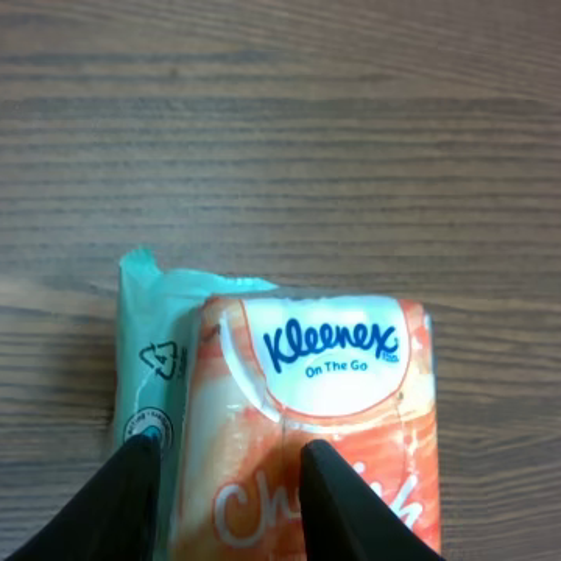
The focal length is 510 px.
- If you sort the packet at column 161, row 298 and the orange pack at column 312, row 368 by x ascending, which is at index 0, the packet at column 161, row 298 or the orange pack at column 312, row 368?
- the packet
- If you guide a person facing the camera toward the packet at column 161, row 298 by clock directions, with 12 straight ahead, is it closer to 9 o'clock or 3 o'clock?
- 3 o'clock
